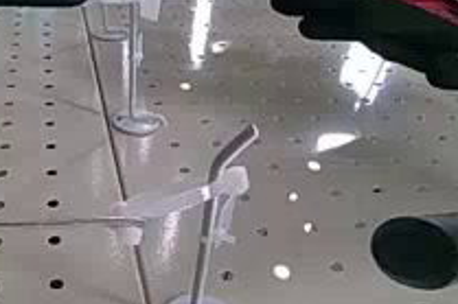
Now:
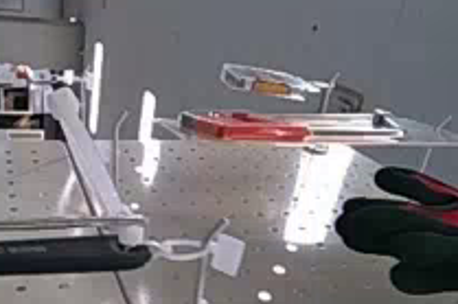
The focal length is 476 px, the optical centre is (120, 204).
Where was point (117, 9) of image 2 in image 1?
out of view
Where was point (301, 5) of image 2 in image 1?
out of view
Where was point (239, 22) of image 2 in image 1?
out of view
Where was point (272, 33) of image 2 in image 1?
out of view
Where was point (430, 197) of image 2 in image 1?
out of view
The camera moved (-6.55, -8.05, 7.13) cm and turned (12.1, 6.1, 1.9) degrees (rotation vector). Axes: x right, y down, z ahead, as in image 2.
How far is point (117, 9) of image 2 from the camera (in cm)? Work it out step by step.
Match in image 1: out of view, so can't triangulate
Estimated depth ≈ 506.6 cm
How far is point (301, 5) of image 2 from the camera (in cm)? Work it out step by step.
Match in image 1: out of view, so can't triangulate
Estimated depth ≈ 210.2 cm
